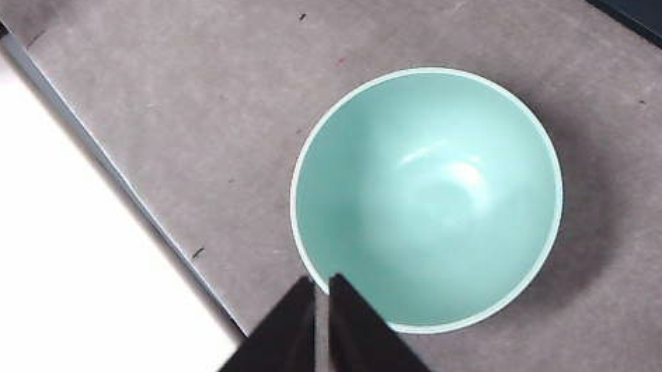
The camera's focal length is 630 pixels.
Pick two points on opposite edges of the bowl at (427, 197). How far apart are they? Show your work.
Real size ≈ 12.0 cm
Opposite edges: (310, 134), (545, 260)
Size in the image = √((545 - 310)² + (260 - 134)²) = 267 px
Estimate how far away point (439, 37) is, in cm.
36.1
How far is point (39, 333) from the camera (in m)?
0.379
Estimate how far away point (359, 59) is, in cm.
37.4
